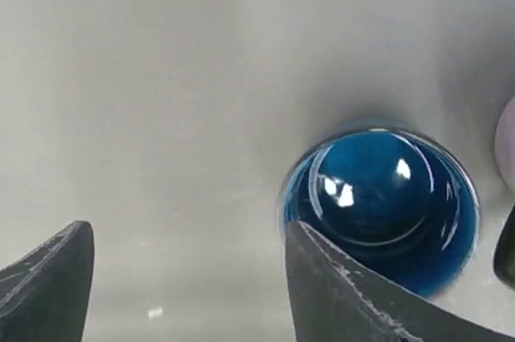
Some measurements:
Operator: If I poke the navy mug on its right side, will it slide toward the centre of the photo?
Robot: yes
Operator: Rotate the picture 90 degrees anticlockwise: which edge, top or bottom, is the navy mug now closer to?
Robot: top
